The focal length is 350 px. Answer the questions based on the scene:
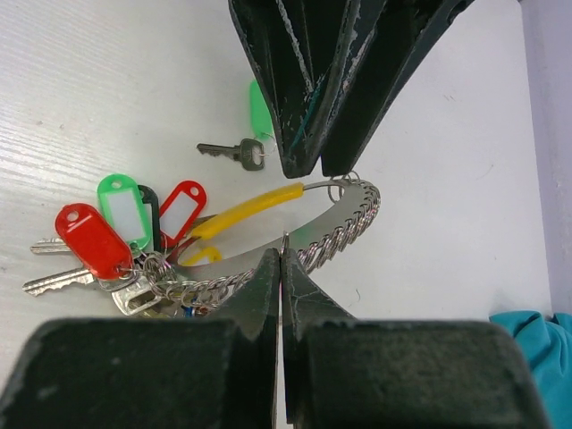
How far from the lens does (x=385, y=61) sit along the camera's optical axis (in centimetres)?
13.7

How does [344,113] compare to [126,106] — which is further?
[126,106]

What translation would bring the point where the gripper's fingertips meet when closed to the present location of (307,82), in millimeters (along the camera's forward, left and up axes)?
(-20, -10, 66)

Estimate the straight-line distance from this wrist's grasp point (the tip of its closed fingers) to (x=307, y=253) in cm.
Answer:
1.6

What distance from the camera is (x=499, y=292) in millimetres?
426

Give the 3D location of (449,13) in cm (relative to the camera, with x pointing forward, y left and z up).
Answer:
(12.7, -6.0, 7.4)

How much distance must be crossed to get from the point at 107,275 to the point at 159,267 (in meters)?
0.03

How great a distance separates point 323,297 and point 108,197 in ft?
0.49

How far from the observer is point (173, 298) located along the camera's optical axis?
171mm

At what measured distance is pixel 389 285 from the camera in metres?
0.32

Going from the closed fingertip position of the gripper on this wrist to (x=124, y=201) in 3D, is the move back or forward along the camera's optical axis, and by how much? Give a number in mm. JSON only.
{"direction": "forward", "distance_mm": 46}

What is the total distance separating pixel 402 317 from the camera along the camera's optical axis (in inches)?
12.63

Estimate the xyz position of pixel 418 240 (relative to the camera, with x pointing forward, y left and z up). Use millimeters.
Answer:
(355, -135, -26)

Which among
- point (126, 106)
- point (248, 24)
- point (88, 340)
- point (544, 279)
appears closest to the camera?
point (88, 340)

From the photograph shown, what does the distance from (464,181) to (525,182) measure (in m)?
0.18

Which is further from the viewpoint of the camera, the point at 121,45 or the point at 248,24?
the point at 121,45

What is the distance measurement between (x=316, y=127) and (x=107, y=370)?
115 mm

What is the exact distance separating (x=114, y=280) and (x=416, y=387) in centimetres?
18.5

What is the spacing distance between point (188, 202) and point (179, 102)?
7.0cm

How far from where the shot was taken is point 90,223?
0.18 m

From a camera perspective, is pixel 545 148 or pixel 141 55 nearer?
pixel 141 55

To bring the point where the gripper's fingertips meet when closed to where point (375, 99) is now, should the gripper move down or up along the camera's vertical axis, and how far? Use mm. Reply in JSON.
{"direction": "up", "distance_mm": 64}

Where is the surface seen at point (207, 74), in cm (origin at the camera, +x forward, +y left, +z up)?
(25.2, 5.7, 10.2)

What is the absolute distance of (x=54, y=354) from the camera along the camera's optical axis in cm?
3.1

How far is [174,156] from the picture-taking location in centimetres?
22.7

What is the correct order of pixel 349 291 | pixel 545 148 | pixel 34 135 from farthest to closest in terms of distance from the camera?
pixel 545 148 → pixel 349 291 → pixel 34 135

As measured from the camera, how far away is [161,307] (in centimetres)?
19.0
